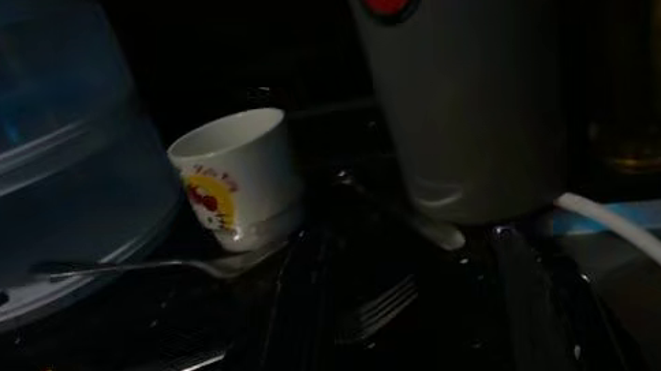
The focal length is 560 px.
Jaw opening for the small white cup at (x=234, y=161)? 7.5 centimetres
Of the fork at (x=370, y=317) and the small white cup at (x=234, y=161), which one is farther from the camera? the small white cup
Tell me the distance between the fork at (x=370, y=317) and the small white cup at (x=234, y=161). 14.2 centimetres
